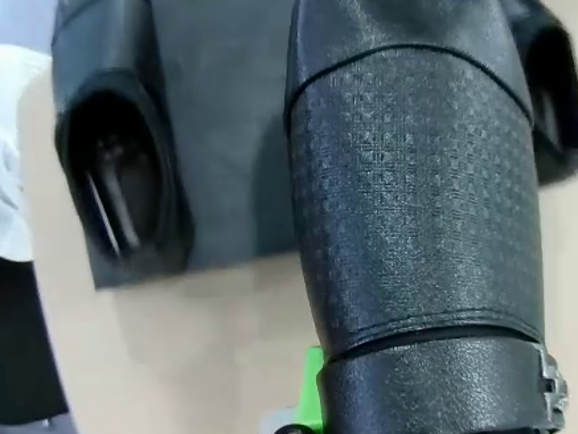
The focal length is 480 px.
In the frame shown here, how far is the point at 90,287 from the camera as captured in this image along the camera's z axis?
426 millimetres

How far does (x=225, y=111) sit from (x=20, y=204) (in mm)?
675

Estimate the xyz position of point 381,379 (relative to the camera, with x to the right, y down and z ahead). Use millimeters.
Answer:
(19, 33, 94)

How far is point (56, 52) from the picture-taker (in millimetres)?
326

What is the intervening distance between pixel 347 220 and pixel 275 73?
0.292m

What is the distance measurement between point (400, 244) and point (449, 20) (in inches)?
2.46

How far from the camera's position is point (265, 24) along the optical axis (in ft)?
1.226

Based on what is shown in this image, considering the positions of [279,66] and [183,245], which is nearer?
[183,245]

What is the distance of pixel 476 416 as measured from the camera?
0.279ft

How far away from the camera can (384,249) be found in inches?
4.09

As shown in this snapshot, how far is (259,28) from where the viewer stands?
0.374 meters

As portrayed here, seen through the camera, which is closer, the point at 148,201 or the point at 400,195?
the point at 400,195

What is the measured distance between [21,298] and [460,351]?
1014mm

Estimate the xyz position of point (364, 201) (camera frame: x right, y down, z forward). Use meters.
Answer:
(0.017, -0.004, 0.108)

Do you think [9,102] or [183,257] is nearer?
[183,257]

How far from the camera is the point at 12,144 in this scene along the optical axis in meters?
0.681

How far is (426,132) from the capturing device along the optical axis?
107mm
